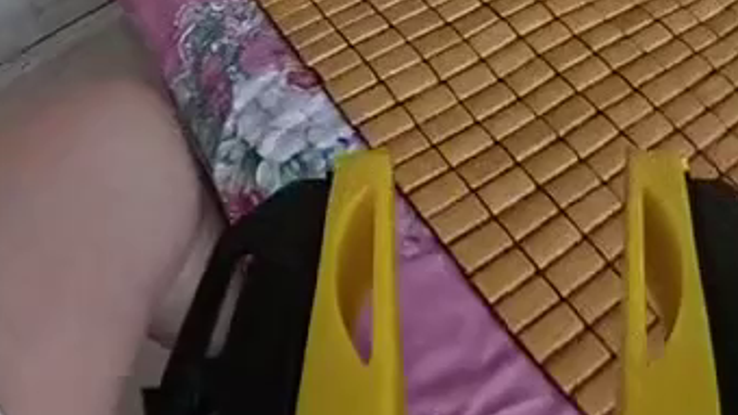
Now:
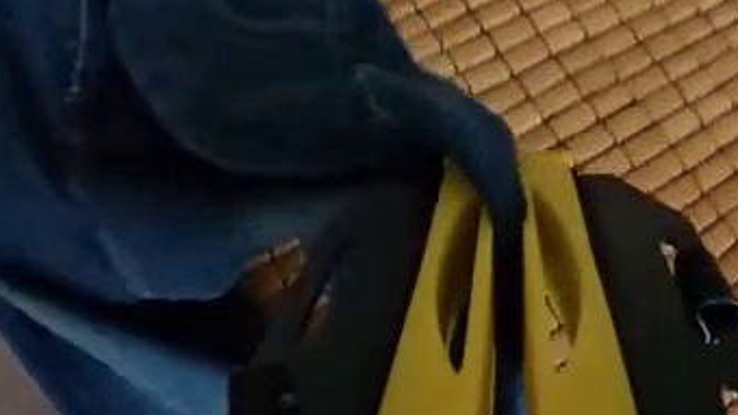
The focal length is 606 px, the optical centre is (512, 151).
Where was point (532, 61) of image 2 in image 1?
out of view
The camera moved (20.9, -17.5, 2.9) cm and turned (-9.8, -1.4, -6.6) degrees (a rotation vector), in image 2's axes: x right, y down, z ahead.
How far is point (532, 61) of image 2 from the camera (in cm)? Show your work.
In image 1: out of view, so can't triangulate
Depth: about 50.3 cm
